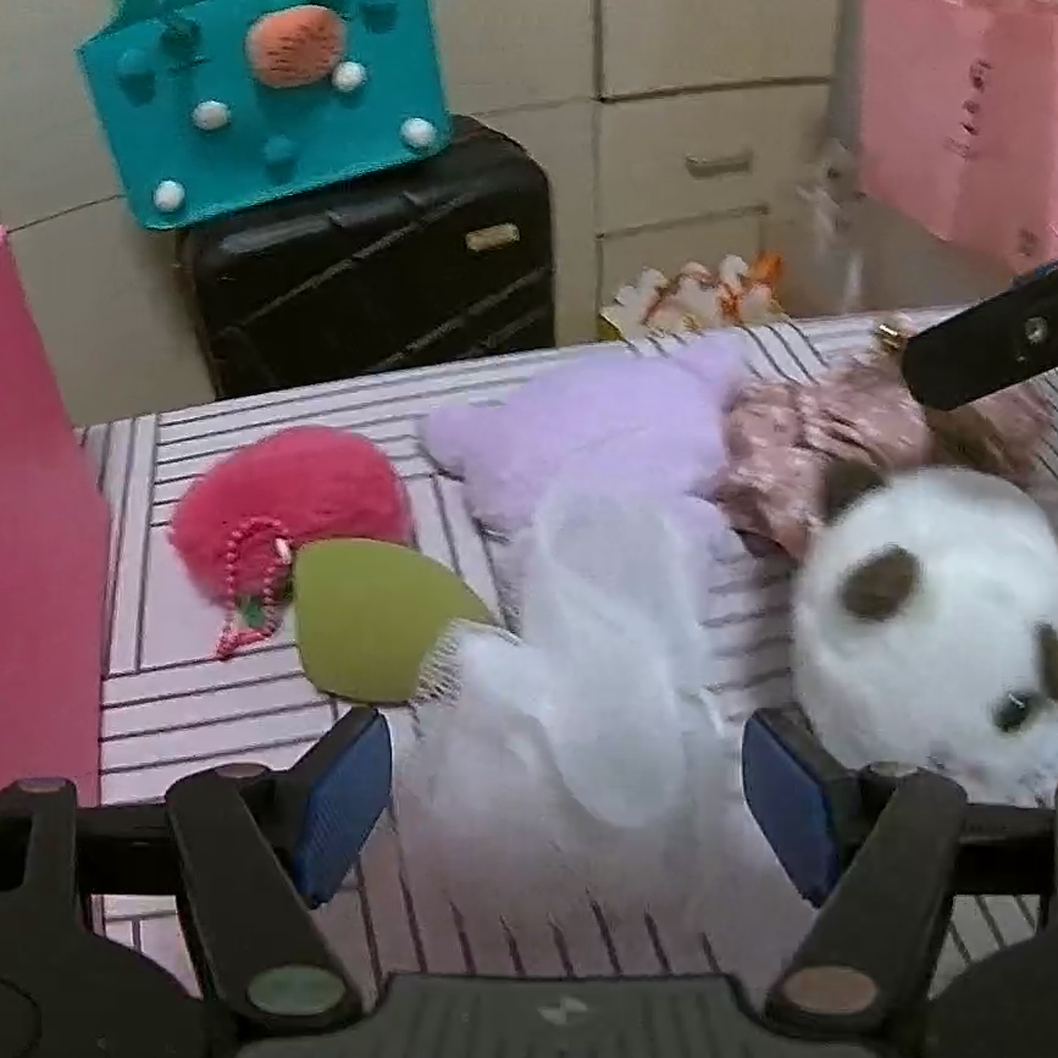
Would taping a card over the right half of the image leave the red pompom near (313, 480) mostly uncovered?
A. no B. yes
B. yes
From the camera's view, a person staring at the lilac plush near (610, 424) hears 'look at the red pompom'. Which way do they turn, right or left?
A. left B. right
A. left
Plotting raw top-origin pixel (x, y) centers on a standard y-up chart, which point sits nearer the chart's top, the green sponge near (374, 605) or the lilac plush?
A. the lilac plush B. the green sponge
B. the green sponge
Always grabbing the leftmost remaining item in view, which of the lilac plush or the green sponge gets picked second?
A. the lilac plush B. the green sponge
A. the lilac plush
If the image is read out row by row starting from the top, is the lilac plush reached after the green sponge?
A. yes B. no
B. no
